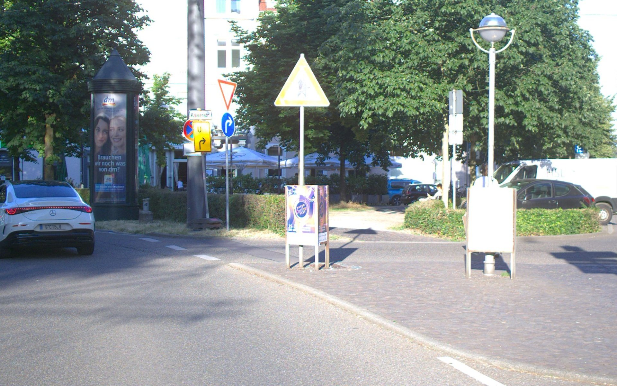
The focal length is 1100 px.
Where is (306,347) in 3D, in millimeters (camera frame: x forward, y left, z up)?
(10012, 1, -1432)

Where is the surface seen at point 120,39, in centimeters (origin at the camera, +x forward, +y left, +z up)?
(3686, 623, 497)

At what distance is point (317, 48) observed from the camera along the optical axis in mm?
39894

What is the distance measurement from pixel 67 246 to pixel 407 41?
48.7ft

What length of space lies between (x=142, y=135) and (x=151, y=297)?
20810 mm

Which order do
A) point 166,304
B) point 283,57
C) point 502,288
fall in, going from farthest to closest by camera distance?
point 283,57 > point 502,288 > point 166,304

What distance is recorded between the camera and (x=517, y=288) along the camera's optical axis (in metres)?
14.8

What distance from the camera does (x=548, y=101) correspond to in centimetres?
3263

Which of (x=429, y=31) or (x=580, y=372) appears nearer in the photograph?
(x=580, y=372)

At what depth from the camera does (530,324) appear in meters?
11.4

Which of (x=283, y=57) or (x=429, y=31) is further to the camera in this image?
(x=283, y=57)

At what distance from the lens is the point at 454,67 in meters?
32.5

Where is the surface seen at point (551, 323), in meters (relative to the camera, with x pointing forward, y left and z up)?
(11.43, -2.54, -1.38)

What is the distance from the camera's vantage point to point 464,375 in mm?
8458

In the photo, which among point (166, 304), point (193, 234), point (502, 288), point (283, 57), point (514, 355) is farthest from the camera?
point (283, 57)

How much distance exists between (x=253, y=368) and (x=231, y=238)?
1673 cm

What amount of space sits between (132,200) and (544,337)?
25.2m

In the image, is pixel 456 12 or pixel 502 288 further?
pixel 456 12

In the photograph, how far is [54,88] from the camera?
35697 millimetres

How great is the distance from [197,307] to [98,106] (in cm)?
2505

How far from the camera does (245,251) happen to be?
22.2 metres

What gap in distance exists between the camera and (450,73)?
3330cm

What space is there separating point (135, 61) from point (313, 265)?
2102cm
